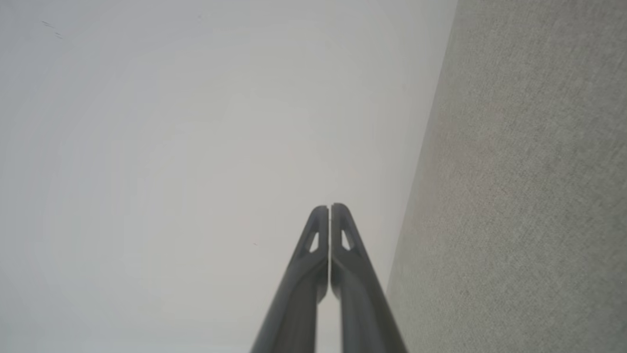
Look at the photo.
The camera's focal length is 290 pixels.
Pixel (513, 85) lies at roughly 0.199 metres from the camera.
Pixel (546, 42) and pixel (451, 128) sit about 0.146 metres from each other.
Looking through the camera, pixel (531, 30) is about 0.181 metres away.
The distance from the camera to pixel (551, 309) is 0.167 metres.
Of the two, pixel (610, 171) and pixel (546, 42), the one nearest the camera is pixel (610, 171).
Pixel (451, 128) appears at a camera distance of 0.309 metres.
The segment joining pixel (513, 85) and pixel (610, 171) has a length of 0.095 metres.
